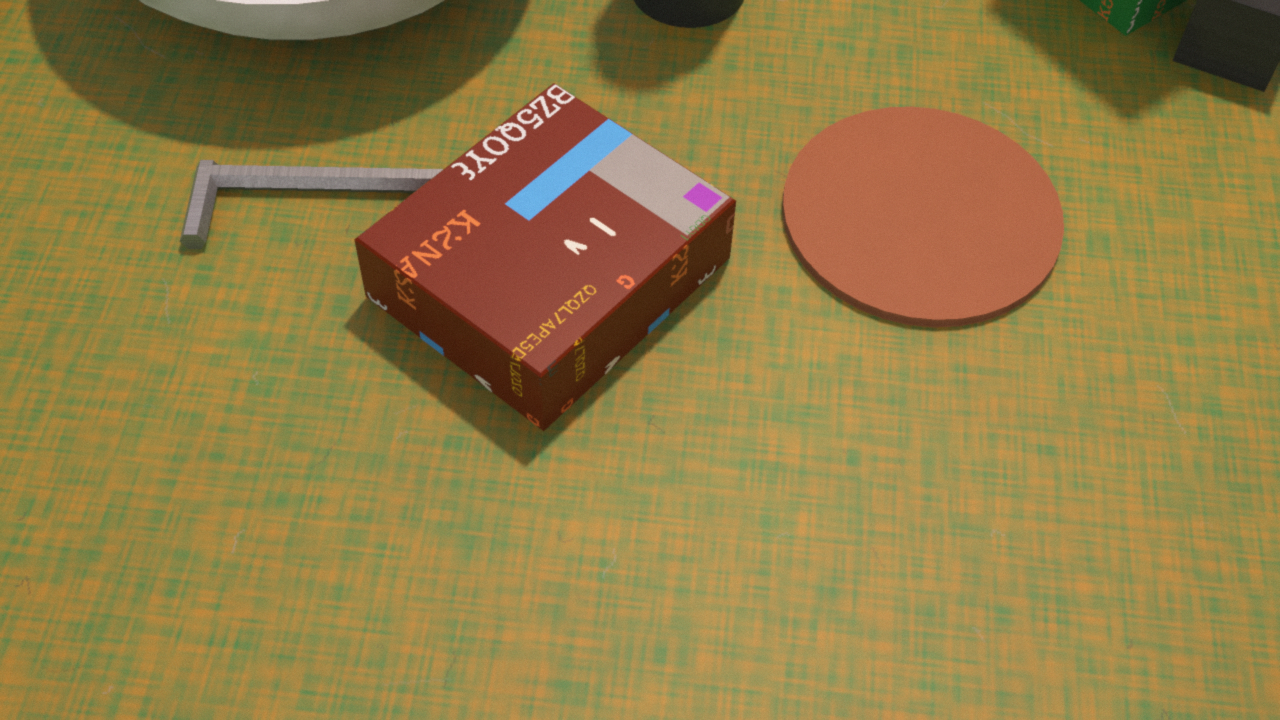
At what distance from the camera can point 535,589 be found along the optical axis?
42.0 cm

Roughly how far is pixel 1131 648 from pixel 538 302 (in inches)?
7.39

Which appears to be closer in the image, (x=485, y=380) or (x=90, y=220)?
(x=485, y=380)

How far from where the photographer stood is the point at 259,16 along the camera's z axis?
487 millimetres

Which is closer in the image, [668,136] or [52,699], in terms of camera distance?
[52,699]

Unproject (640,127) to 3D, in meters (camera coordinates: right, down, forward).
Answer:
(0.000, -0.078, 0.521)

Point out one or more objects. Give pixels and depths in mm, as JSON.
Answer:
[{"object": "coaster", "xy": [922, 216], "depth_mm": 495}, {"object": "hex key", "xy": [286, 181], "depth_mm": 496}]

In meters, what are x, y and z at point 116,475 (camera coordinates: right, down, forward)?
(-0.148, 0.033, 0.438)

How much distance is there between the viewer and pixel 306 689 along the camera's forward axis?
40.2cm

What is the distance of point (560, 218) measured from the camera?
1.505 ft

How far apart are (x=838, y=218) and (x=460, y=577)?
0.170 metres

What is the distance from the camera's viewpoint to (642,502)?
1.433ft

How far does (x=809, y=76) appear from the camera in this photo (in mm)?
537

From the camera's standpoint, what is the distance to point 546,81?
0.532 meters

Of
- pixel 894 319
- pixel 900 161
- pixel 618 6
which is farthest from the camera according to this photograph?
pixel 618 6

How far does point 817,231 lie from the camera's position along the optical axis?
491mm

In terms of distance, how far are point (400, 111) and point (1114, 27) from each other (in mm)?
255

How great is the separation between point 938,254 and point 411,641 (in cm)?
20.3
